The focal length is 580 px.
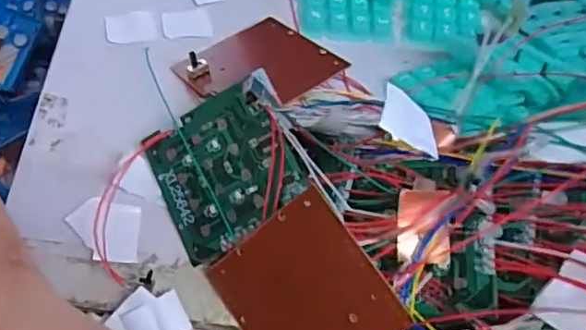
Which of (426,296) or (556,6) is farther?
(556,6)

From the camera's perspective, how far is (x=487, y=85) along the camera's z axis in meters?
0.327

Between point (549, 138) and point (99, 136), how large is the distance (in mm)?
216

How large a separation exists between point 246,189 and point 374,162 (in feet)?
0.202

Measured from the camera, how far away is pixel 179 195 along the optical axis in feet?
0.949

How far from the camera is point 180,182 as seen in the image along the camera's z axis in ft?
0.952

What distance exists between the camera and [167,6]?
35.6 centimetres

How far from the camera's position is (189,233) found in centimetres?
28.5

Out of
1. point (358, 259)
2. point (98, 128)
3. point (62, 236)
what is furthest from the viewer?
point (98, 128)

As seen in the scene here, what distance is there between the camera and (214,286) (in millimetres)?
275

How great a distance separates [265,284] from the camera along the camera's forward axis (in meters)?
0.263

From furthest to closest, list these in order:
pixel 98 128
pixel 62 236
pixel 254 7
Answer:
pixel 254 7 → pixel 98 128 → pixel 62 236

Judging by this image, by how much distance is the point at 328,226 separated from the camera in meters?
0.245

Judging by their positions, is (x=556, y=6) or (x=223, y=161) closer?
(x=223, y=161)

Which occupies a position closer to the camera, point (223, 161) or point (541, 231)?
point (541, 231)

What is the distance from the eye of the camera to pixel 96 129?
0.307m

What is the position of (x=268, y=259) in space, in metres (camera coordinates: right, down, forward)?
(-0.011, 0.042, 0.260)

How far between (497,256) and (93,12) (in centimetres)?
26.3

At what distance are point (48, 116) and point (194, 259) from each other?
0.115m

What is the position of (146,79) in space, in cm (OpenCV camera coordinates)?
(-8.4, -4.9, 32.8)

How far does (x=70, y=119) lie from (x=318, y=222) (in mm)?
153

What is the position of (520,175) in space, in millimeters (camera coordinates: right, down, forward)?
(93, 4, 254)

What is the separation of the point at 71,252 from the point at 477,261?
0.184m
